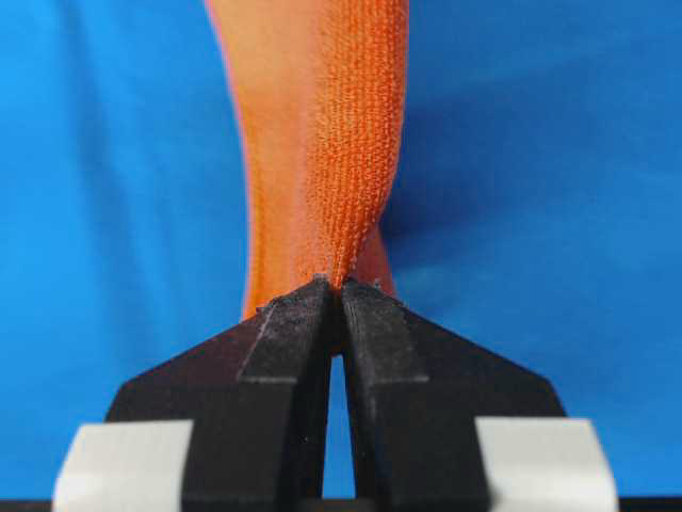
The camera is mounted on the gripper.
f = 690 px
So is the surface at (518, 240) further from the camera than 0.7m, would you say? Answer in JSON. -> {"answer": false}
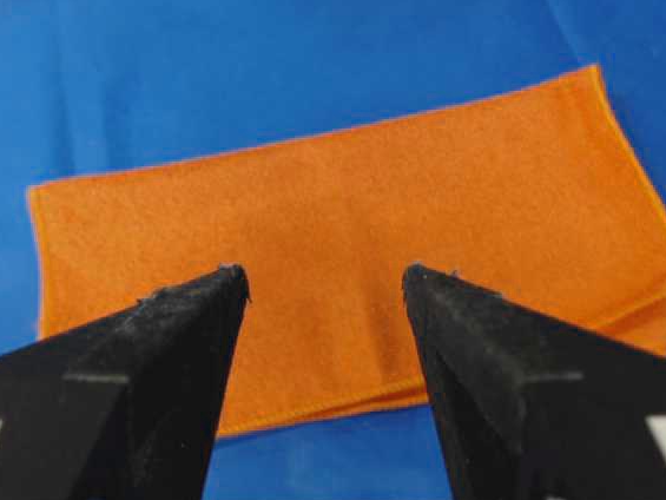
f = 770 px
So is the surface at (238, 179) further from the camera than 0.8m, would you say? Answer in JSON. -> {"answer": false}
